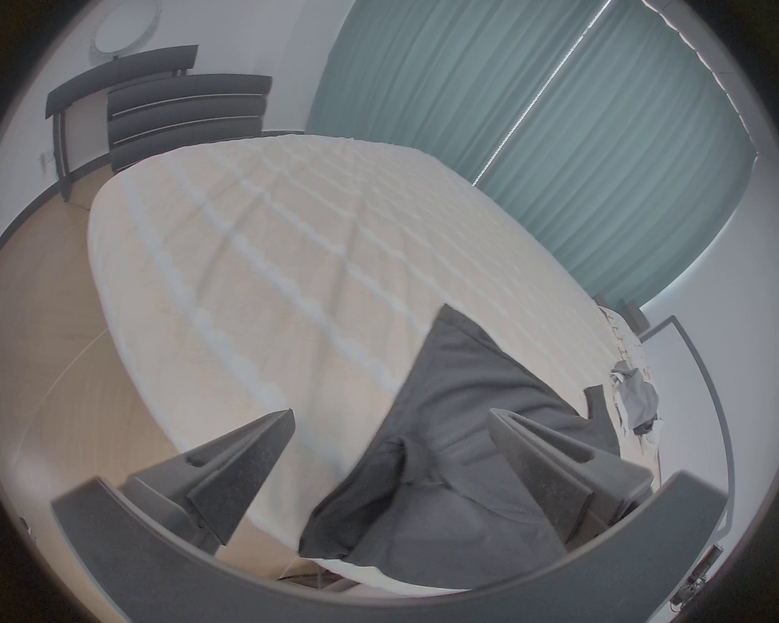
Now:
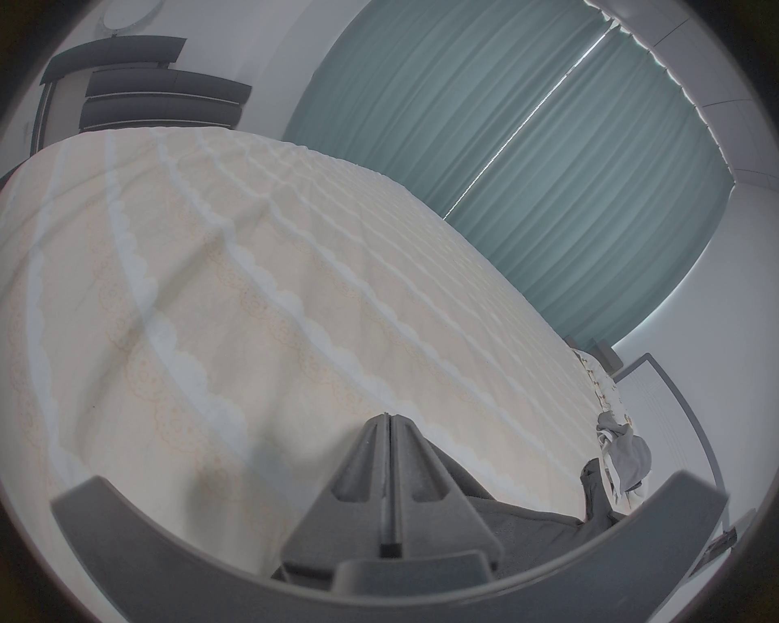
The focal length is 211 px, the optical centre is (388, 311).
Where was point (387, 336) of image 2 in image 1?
[446, 273]
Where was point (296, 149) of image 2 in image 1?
[348, 143]
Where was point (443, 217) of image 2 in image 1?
[473, 182]
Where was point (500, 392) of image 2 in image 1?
[516, 312]
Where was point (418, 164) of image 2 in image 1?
[445, 132]
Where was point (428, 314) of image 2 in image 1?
[467, 263]
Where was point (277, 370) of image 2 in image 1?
[405, 283]
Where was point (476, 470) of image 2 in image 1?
[499, 343]
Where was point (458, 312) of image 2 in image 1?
[487, 263]
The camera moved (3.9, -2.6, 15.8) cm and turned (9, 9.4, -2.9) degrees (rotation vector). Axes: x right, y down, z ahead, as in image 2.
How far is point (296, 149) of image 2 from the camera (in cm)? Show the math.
Match in image 1: (348, 143)
Lens distortion: too large to triangulate
Depth by eye: about 42.4 cm
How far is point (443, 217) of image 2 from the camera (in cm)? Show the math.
Match in image 1: (473, 182)
Lens distortion: too large to triangulate
Depth by eye: about 136.1 cm
